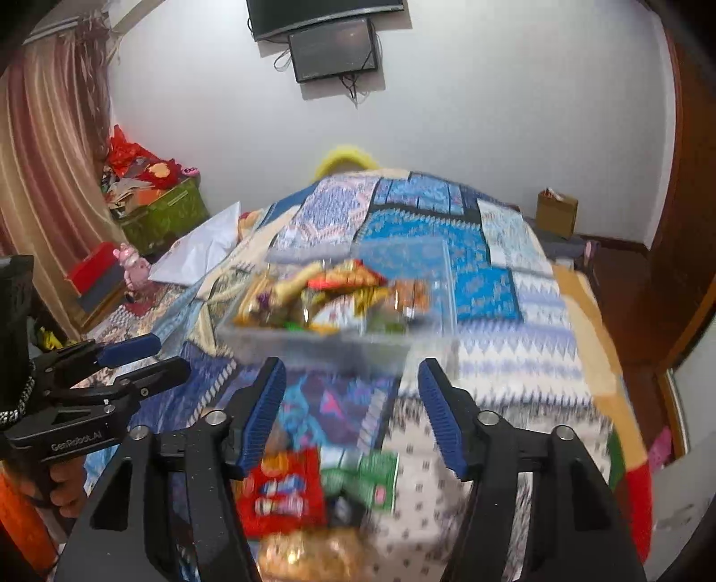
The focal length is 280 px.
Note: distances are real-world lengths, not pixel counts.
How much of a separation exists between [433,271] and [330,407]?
0.230 meters

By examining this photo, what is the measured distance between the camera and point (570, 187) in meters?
1.083

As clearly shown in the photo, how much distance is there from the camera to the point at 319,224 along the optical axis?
54.7 cm

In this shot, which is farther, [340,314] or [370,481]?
[340,314]

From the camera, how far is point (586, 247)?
90.5 centimetres

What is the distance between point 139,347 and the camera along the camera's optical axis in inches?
6.64

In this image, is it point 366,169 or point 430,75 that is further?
point 366,169

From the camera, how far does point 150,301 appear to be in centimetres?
80.8

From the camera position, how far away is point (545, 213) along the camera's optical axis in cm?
100.0

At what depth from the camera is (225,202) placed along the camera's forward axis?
63.27 inches

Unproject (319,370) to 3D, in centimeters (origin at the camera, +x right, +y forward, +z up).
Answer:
(-3.4, 30.0, -8.2)

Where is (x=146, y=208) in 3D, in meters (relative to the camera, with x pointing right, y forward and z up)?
(-1.119, 1.164, 0.488)

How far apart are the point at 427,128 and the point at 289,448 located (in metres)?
1.377

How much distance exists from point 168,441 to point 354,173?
2.345 ft

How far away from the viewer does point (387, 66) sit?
3.084ft

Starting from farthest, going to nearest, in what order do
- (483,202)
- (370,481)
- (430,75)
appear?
(430,75), (483,202), (370,481)

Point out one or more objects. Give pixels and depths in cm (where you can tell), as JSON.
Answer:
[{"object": "bed", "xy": [492, 278], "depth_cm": 35.6}, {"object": "cardboard box", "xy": [557, 211], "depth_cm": 94.4}, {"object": "red packet", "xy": [282, 493], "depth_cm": 15.6}, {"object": "golden bag", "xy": [309, 560]}, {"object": "green packet", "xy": [367, 484], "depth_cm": 18.1}, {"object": "clear plastic bin", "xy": [313, 345]}]

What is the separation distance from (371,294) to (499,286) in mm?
198
